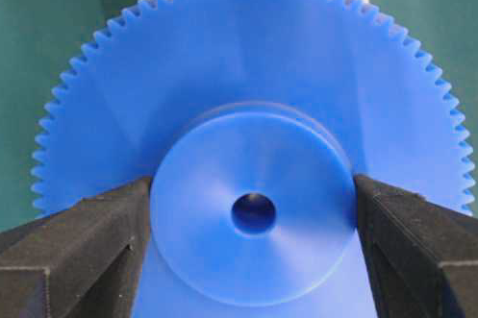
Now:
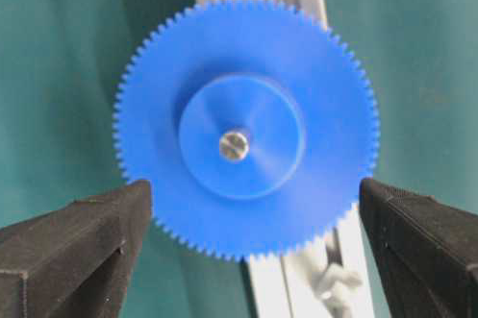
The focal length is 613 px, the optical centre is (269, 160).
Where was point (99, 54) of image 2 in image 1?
[66, 44]
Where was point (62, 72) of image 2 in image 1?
[20, 67]
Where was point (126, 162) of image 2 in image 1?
hidden
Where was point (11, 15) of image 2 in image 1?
out of view
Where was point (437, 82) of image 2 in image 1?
out of view
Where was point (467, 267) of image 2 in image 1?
on the gripper
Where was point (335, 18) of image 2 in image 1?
out of view
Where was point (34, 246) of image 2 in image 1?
on the gripper
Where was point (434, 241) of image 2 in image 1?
on the gripper
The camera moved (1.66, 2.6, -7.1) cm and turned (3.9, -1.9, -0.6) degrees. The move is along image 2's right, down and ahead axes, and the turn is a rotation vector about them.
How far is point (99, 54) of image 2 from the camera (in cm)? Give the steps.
Match in image 1: (66, 44)
Lens distortion: small
Without the rotation = (66, 44) rotated by (-3.9, 1.9, 0.6) degrees = (91, 86)
Disparity in y = 86 - 54 = 32 px
Pixels from centre = 86 - 160 = -74 px
Depth = (focal length · move down - pixels from centre · move ahead) / disparity = (613 · 2.6 - (-74) · (-7.1)) / 32 = (1593.8 - 525.4) / 32 = 1068.4 / 32 = 33.4 cm
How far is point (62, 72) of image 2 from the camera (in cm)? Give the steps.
Match in image 1: (20, 67)
Lens distortion: small
Without the rotation = (20, 67) rotated by (-3.9, 1.9, 0.6) degrees = (46, 108)
Disparity in y = 108 - 72 = 36 px
Pixels from centre = 108 - 160 = -52 px
Depth = (focal length · move down - pixels from centre · move ahead) / disparity = (613 · 2.6 - (-52) · (-7.1)) / 36 = (1593.8 - 369.2) / 36 = 1224.6 / 36 = 34.0 cm
